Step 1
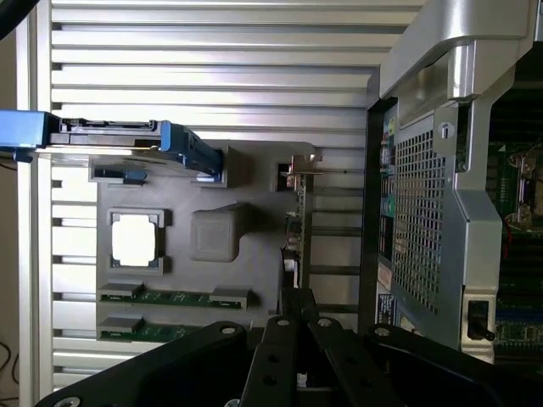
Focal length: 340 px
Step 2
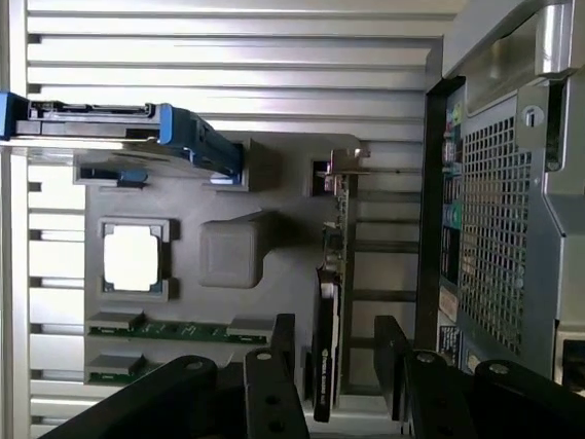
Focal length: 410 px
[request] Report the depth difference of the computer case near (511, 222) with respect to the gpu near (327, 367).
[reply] -5.9 cm
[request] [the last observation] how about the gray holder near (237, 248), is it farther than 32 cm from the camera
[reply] no
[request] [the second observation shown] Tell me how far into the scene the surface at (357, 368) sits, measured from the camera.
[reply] 32.7 cm
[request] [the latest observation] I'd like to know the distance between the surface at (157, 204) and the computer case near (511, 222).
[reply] 25.4 cm
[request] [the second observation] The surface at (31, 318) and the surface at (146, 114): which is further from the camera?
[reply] the surface at (31, 318)
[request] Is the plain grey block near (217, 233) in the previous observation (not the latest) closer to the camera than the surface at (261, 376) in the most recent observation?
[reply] no
